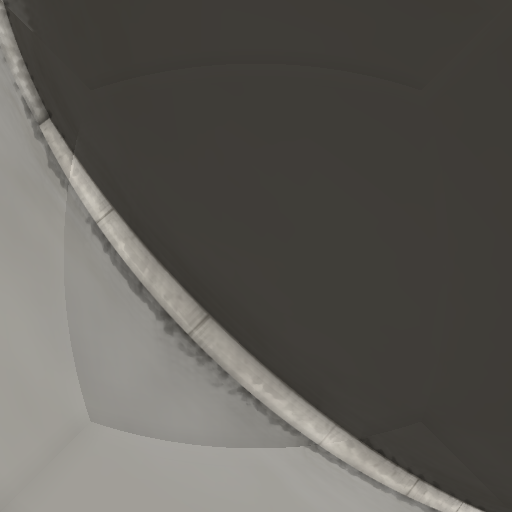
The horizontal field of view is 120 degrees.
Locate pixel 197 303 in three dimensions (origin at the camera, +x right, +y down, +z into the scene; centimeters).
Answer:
(-19.7, 16.0, 80.0)

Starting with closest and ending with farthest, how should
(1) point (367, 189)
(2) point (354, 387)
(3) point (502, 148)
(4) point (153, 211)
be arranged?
(3) point (502, 148) → (1) point (367, 189) → (2) point (354, 387) → (4) point (153, 211)

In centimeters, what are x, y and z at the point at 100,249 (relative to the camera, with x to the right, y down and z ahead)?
(-29.9, -1.3, 40.6)

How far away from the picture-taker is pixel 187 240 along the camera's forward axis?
0.254m

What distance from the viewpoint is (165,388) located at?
0.450ft

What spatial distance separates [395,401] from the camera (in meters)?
0.150

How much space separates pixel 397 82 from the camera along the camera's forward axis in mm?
34

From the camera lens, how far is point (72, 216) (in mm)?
335

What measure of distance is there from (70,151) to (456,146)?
1.539 meters

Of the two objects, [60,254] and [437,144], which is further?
[60,254]

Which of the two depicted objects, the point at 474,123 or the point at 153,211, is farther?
the point at 153,211

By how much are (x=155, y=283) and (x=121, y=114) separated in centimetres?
73.7

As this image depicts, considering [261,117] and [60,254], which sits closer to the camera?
[261,117]

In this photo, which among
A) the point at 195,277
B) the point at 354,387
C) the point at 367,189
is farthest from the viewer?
the point at 195,277

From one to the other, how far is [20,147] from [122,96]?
24.6 cm

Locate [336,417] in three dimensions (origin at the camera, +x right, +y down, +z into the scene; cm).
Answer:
(21.3, 42.8, 52.7)

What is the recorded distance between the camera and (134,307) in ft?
0.951

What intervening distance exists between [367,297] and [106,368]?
0.391 ft

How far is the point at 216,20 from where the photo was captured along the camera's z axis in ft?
0.151

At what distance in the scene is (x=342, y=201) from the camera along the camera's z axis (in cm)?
6.9

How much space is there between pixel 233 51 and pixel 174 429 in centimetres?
15.1

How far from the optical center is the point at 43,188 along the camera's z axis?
0.224 m

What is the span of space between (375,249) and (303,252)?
3.8 cm
